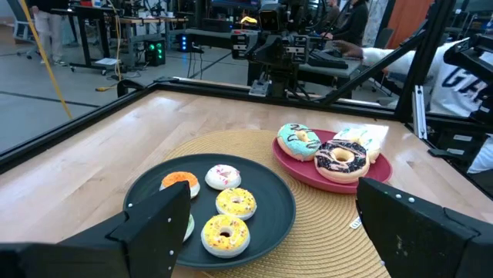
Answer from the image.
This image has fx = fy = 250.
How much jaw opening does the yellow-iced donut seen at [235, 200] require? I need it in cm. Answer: 4.9
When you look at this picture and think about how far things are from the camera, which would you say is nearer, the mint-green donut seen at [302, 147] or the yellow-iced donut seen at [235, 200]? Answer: yellow-iced donut
